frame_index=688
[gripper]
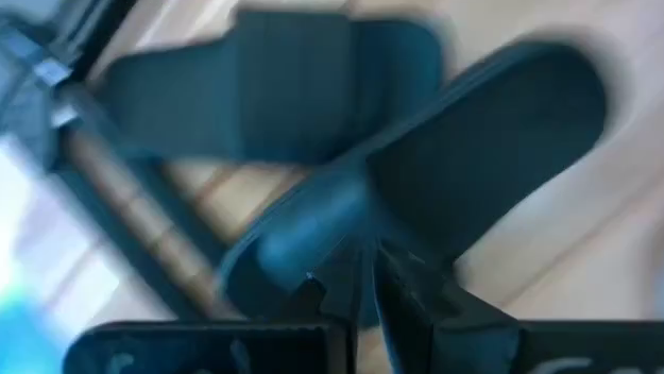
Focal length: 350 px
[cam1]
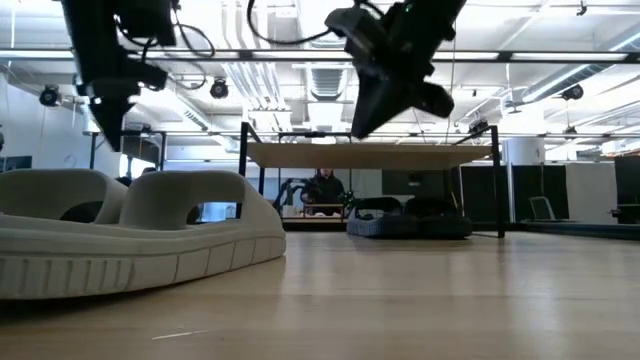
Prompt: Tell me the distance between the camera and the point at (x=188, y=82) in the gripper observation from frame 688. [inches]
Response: 9.0

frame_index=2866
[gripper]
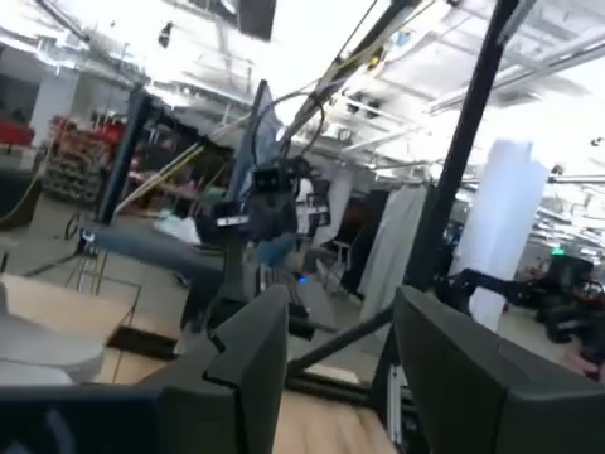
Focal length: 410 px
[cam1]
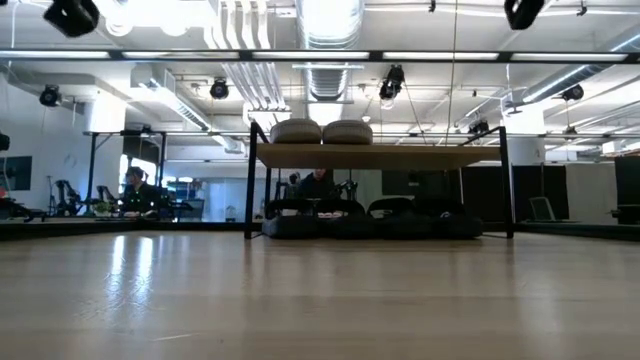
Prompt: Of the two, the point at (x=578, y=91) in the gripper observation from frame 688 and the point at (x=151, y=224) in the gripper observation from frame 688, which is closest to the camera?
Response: point at (x=578, y=91) in the gripper observation from frame 688

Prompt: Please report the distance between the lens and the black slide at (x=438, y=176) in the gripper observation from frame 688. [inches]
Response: 7.2

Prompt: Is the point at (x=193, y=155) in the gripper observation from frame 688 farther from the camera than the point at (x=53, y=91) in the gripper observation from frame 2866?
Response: no

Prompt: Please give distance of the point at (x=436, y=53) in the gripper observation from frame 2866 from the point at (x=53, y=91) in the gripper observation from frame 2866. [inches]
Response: 157.1

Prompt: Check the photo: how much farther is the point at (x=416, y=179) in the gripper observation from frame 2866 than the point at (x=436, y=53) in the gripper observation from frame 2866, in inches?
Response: 36.8

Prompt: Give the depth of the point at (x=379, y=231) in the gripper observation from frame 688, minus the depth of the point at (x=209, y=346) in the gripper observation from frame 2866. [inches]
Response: 4.0

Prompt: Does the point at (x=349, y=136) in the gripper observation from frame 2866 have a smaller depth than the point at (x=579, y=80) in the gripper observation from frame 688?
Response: no

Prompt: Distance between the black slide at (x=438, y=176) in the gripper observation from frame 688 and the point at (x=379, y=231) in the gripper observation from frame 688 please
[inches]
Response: 1.7

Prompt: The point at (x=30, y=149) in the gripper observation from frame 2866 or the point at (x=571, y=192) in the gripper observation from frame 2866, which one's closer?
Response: point at (x=30, y=149) in the gripper observation from frame 2866

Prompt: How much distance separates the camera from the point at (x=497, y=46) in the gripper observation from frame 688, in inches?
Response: 8.5

